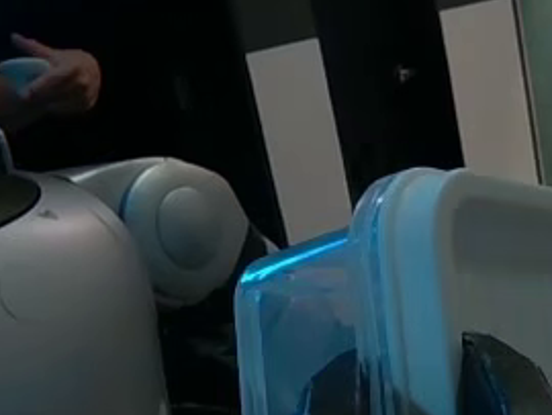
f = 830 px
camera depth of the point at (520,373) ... 8.9 cm
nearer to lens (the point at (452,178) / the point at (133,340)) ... the point at (452,178)
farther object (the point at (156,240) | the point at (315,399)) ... the point at (156,240)
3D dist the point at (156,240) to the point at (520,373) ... 35.2 cm
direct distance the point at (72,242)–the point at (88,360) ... 5.4 cm
